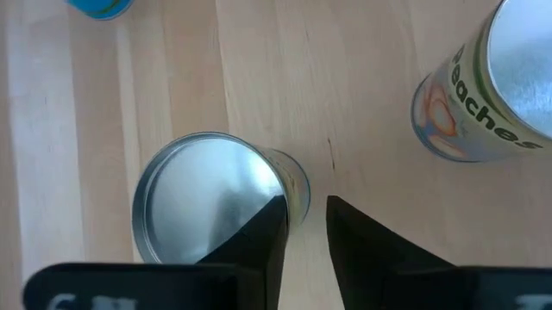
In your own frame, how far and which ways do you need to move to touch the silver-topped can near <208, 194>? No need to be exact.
left by 4 centimeters, up by 0 centimeters, forward by 1 centimeter
